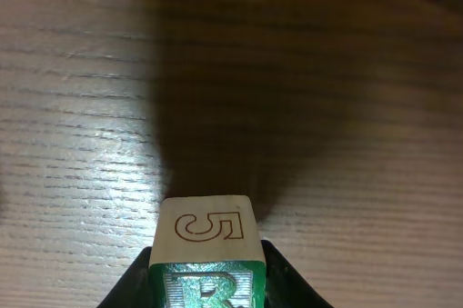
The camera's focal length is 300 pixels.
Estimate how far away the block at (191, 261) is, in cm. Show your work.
True span ≈ 3.1 cm
Edge pixels: (150, 261), (265, 261)
Apparent span = 265 − 150 = 115 px
Depth = focal length × true span / apparent span = 300 × 3.1 / 115 = 8.1 cm
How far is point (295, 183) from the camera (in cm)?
9.8
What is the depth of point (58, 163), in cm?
9.6
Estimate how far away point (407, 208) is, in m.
0.102
